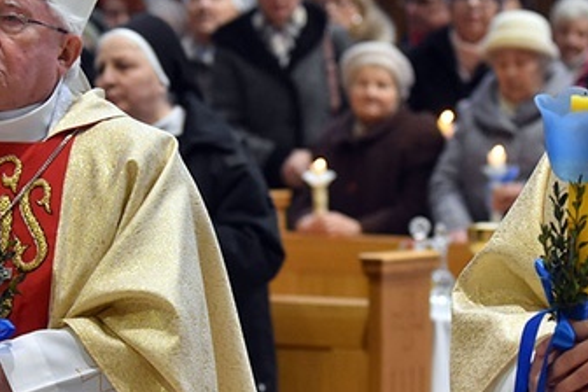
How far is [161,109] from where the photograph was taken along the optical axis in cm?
570

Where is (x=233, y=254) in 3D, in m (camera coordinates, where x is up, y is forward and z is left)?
(-0.14, 5.41, 0.14)

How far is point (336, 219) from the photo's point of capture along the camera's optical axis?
25.3 ft

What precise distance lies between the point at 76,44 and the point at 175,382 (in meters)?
0.66

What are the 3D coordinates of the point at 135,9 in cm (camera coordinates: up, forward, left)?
(102, 1275, 87)

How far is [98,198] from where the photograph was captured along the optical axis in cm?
409

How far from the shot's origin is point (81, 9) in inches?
166

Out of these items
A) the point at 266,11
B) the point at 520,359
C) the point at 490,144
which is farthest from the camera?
the point at 266,11

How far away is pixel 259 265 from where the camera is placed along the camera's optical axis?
5455 millimetres

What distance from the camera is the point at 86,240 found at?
4.06m

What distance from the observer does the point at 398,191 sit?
8567mm

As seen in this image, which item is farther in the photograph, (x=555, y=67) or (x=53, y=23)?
(x=555, y=67)

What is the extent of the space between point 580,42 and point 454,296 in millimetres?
7860

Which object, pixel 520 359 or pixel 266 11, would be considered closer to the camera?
pixel 520 359

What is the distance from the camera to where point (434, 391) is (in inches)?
264

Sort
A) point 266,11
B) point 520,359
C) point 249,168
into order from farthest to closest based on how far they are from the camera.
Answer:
point 266,11
point 249,168
point 520,359

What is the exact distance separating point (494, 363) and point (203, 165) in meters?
1.94

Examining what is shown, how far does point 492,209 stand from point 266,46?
2.46 meters

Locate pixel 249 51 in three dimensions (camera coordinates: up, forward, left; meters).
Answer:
(0.60, 9.59, 0.18)

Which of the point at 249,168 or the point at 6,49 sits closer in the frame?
the point at 6,49

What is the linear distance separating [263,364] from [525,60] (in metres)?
3.12

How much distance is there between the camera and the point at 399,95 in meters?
8.76

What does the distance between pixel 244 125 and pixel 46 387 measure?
5.76 m
